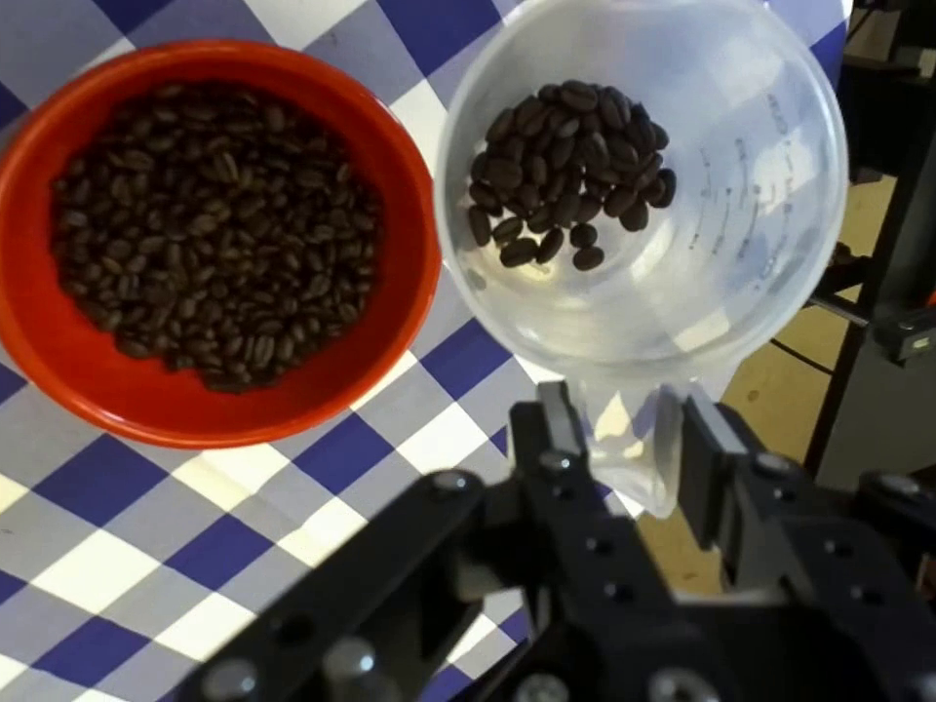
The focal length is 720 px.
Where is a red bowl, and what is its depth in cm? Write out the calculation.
Pixel: (95, 366)
Edges: (180, 42), (233, 447)
Span in the image = √((233 − 180)² + (447 − 42)²) = 408 px
Physical span ≈ 15.2 cm
Distance = focal length × physical span ÷ span in the image = 720 × 15.2 ÷ 408 = 26.8 cm
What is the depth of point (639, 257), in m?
0.226
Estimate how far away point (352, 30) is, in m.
0.290
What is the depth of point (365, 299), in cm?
31.2
